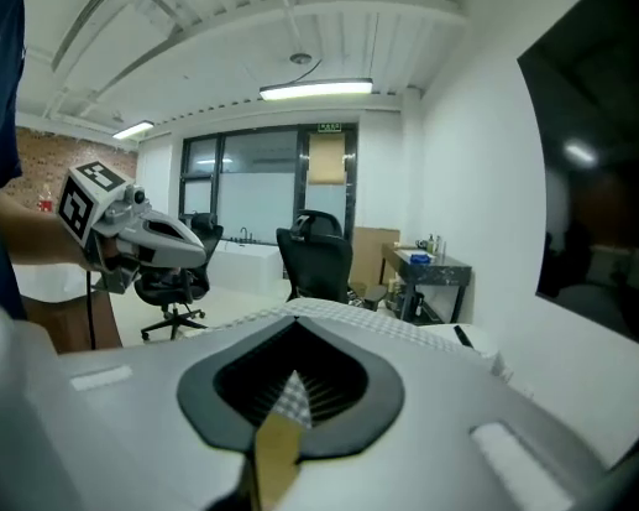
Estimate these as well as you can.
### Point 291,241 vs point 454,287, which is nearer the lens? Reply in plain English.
Point 291,241 is the nearer one.

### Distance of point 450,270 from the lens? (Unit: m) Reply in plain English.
Approximately 1.23 meters.

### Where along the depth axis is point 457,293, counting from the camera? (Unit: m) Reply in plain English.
I'd estimate 1.30 meters.

